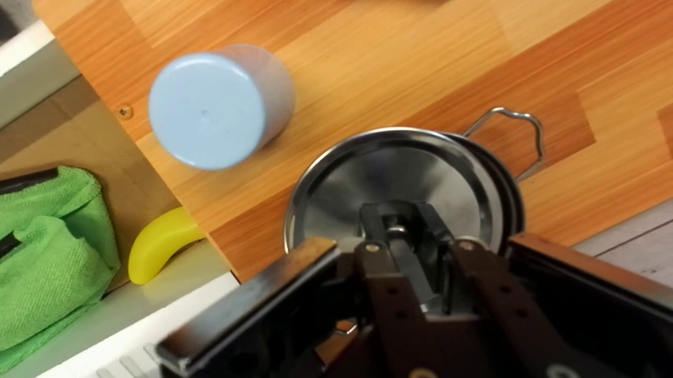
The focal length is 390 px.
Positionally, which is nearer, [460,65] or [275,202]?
[460,65]

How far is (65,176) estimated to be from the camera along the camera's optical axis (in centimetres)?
29.8

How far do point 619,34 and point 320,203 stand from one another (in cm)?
15.9

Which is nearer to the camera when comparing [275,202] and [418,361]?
[418,361]

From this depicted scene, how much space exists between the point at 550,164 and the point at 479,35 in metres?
0.075

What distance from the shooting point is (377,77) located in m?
0.192

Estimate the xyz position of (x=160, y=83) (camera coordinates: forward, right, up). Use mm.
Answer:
(129, -58, 35)

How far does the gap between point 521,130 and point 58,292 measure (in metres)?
0.335

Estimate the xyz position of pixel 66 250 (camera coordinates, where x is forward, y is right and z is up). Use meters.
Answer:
(0.277, -0.193, -0.044)

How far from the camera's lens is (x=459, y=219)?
18.3cm

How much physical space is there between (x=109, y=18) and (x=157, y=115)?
95 mm

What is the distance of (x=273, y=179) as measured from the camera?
0.695 feet

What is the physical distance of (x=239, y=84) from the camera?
5.05 inches

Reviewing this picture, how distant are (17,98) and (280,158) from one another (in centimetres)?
18.1

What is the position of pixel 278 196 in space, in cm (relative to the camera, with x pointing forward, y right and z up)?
(21.5, -3.2, -0.4)

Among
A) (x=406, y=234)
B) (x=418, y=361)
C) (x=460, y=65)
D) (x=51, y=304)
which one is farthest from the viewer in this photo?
(x=51, y=304)

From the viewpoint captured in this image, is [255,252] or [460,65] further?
[255,252]

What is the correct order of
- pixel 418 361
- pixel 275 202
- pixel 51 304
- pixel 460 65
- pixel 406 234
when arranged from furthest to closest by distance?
pixel 51 304 > pixel 275 202 > pixel 460 65 > pixel 406 234 > pixel 418 361

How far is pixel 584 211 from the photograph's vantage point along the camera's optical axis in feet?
0.665

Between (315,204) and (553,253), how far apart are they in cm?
10.1

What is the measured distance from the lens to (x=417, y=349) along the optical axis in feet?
0.246

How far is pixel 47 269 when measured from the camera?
11.06 inches

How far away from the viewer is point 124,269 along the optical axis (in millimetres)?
339
